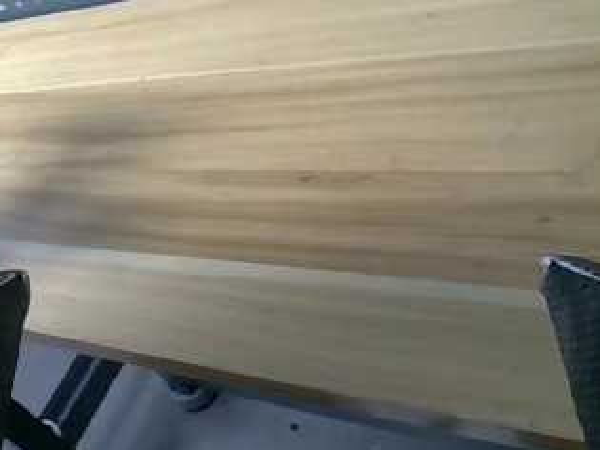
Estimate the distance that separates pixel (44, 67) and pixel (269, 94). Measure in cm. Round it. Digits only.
22
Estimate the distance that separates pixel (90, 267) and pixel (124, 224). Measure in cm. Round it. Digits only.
3
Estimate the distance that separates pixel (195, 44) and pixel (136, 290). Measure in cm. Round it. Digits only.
20
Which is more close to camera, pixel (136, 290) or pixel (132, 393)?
pixel (136, 290)
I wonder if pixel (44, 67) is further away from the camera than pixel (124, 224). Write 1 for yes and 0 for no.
1
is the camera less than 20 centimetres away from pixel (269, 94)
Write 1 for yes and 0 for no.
0
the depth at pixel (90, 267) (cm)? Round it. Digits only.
38
